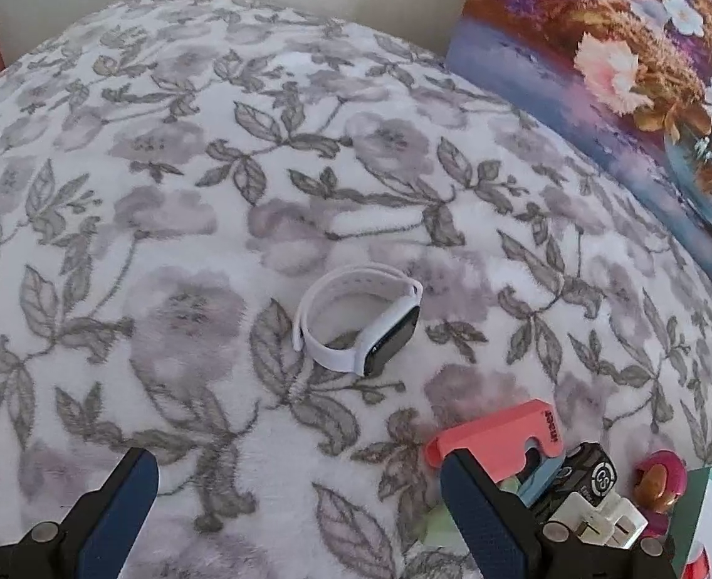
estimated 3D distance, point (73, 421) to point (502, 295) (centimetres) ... 24.7
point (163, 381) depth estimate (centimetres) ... 16.3
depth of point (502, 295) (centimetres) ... 22.2
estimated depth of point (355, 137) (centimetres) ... 26.6
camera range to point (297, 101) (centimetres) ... 27.8
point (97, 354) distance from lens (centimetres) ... 16.1
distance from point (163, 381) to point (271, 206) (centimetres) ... 11.7
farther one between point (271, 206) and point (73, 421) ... point (271, 206)
